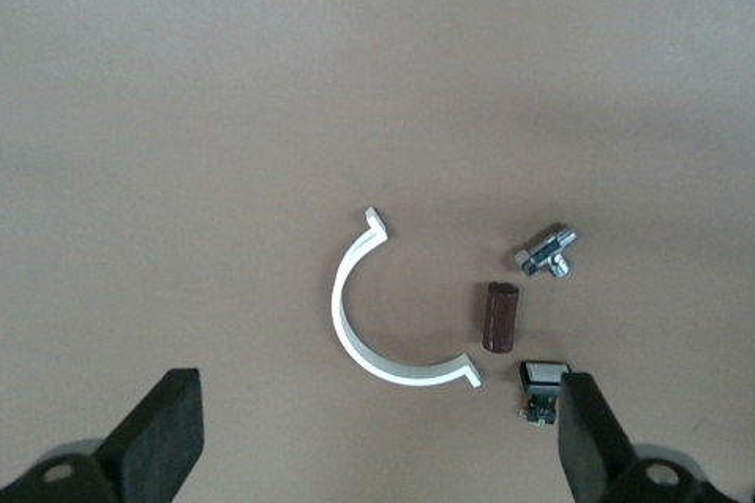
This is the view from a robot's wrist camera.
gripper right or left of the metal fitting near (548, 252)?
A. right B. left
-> B
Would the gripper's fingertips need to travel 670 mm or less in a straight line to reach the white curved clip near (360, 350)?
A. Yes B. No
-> A
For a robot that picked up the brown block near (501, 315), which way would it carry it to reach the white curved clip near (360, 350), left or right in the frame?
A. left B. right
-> A
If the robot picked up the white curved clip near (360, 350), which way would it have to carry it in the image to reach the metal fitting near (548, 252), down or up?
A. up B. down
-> A
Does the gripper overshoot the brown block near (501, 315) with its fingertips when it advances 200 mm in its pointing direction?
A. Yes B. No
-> B
